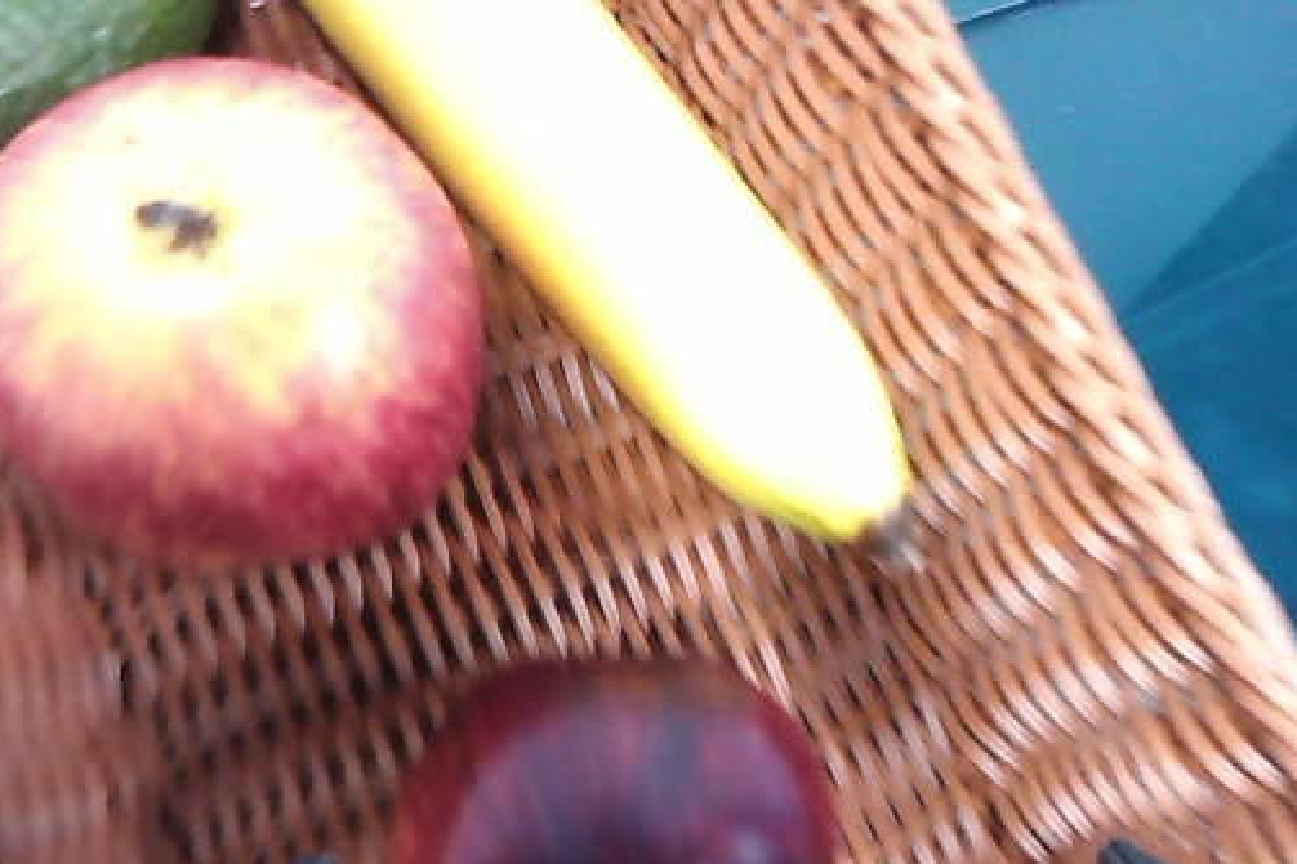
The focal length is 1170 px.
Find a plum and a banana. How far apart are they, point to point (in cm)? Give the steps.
Plum: at (614, 860), depth ≈ 14.3 cm
Banana: at (630, 238), depth ≈ 18.6 cm
Gap in the image plane ≈ 8.9 cm
Depth gap = 18.6 − 14.3 = 4.3 cm
Straight-line distance = √(gap in the image plane² + depth gap²) = √(8.9² + 4.3²) = 9.9 cm
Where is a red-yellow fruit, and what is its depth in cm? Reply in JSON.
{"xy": [217, 300], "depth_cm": 14.7}
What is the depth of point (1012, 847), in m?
0.209
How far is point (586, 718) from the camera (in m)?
0.149
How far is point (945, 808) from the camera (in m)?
0.212
